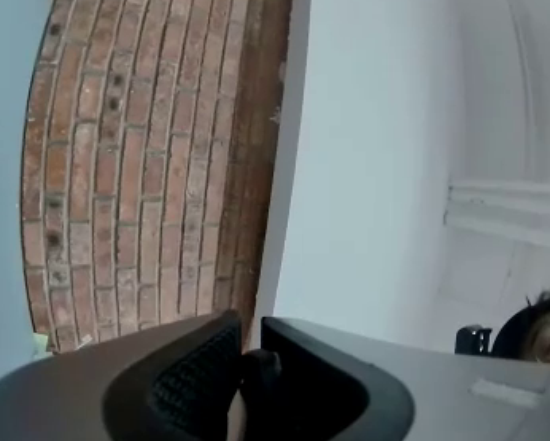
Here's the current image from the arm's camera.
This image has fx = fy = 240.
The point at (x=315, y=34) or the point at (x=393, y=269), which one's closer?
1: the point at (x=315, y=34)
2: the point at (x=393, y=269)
1
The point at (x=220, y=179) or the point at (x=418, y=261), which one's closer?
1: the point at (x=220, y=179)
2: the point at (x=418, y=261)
1
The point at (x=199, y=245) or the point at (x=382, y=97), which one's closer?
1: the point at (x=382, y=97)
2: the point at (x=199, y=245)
2
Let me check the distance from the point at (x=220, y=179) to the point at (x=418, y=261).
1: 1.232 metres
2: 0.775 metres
1
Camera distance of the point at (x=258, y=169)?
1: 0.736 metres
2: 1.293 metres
1
